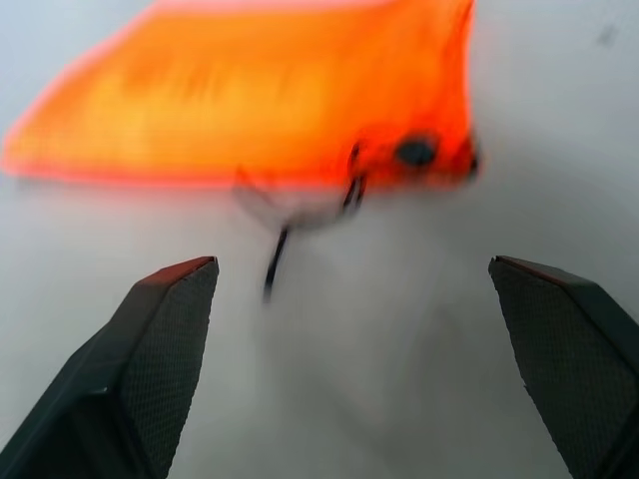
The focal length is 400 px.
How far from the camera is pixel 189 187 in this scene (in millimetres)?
148

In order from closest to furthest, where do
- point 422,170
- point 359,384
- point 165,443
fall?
point 165,443
point 359,384
point 422,170

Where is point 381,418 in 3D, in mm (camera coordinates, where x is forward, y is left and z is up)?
(95, -15, -43)

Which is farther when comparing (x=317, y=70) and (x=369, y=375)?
(x=317, y=70)

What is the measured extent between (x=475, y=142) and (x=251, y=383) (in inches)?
4.41

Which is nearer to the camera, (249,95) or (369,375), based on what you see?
(369,375)

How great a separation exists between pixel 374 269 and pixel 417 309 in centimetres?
1.8

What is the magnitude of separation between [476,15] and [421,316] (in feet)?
0.526

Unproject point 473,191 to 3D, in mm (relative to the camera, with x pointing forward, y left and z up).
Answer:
(129, -51, 17)

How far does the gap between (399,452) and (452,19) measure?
183 mm

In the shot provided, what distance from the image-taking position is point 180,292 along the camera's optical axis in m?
0.078

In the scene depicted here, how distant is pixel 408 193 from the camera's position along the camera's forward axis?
0.134m

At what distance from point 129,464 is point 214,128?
0.440 ft

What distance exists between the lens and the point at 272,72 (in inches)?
7.08

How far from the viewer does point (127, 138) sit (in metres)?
0.167

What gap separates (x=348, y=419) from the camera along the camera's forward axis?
9.5cm

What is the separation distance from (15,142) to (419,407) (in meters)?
0.193

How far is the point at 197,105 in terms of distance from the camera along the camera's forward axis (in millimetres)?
174

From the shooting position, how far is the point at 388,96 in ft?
0.531

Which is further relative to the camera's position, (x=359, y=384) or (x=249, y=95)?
(x=249, y=95)

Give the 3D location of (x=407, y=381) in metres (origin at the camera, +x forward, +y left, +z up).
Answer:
(0.099, -0.022, -0.035)

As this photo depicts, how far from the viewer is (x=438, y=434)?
0.291 feet

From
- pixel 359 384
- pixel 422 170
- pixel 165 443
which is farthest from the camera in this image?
pixel 422 170
